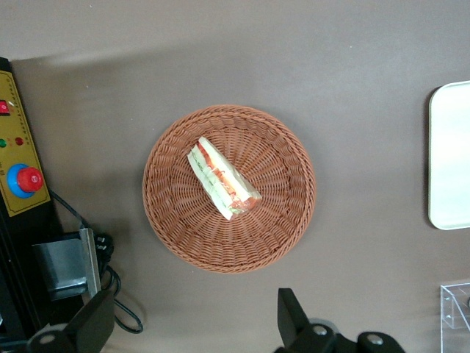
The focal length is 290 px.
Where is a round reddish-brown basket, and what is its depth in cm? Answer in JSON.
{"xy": [279, 221], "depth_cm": 52.7}
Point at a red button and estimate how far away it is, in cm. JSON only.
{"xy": [22, 180], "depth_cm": 46.3}
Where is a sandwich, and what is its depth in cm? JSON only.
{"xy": [222, 179], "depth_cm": 43.0}
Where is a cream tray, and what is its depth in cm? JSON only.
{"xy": [449, 154], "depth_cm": 50.9}
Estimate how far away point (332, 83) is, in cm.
49.2
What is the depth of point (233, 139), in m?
0.500
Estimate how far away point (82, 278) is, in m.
0.504
